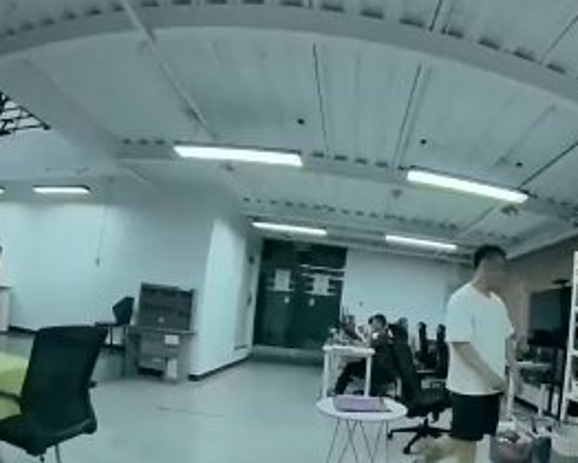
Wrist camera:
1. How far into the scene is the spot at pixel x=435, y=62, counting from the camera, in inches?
74.6 in
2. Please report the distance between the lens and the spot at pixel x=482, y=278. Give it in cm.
173.5 cm
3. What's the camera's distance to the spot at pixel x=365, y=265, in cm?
534.8 cm
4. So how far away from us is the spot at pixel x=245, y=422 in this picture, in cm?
328.2 cm
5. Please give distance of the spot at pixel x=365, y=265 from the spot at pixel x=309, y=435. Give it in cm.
301.0 cm
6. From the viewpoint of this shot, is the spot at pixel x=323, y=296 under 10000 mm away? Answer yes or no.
yes
